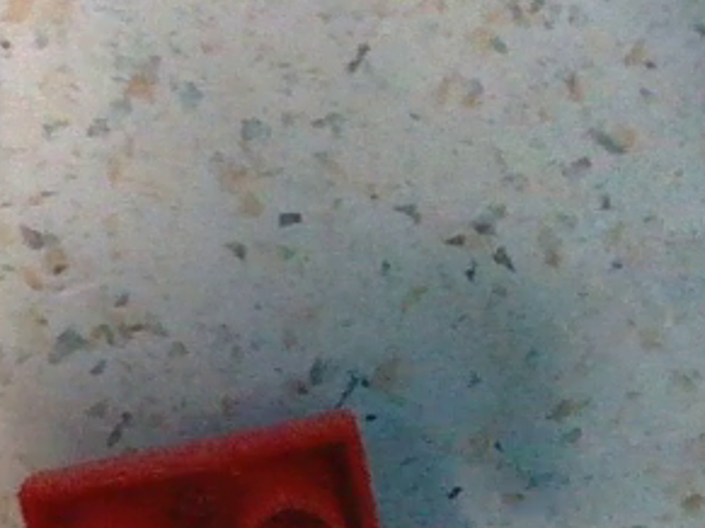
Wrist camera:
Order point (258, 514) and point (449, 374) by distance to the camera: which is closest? Point (258, 514).
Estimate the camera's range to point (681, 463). Roughly 111 mm.
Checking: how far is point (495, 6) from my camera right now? Roughly 96 mm.
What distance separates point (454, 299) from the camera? Roughly 103 mm.
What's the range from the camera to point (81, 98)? Roughly 92 mm.
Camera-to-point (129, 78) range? Roughly 93 mm.
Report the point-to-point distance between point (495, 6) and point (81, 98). Roughly 42 mm.
